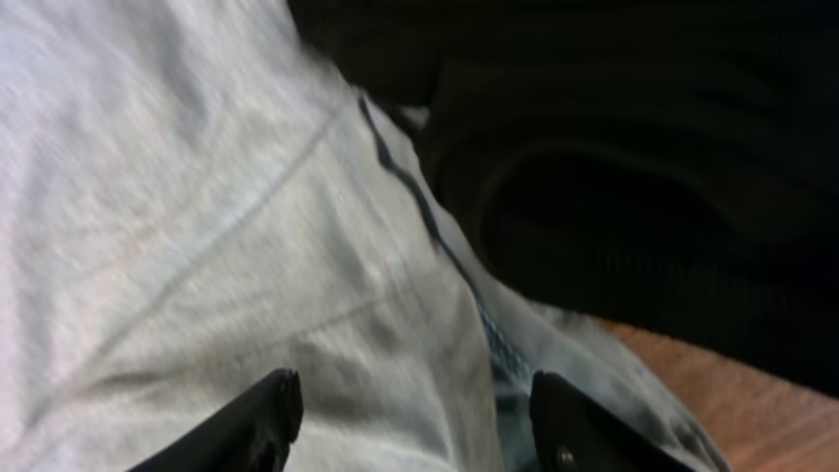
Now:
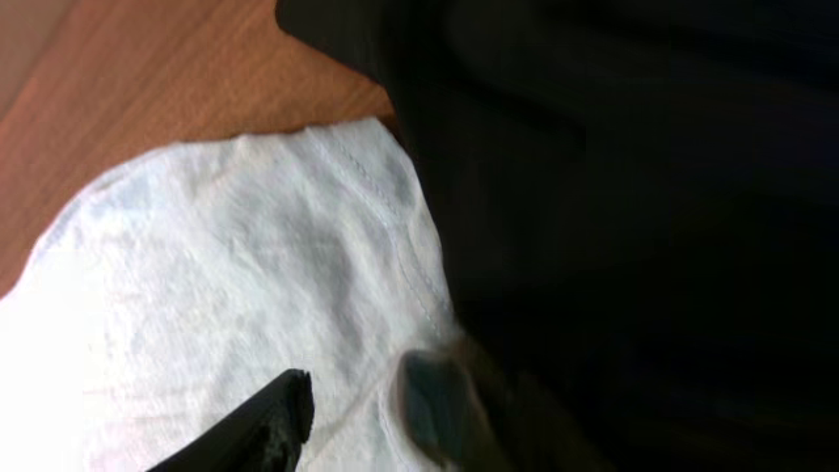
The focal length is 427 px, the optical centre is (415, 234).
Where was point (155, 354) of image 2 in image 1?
out of view
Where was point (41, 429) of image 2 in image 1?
out of view
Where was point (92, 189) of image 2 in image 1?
out of view
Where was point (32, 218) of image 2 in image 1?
out of view
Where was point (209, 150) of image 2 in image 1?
out of view
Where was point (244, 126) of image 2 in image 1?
out of view
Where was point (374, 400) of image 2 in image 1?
[228, 166]
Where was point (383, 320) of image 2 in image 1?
[226, 77]
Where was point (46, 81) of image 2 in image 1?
out of view
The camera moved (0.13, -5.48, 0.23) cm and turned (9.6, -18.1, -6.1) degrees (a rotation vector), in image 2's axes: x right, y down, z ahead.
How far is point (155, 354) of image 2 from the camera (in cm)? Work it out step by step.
Match in image 1: out of view, so can't triangulate
Estimated depth ≈ 19.1 cm
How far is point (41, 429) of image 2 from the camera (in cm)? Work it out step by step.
Match in image 1: out of view, so can't triangulate
Estimated depth ≈ 22.9 cm
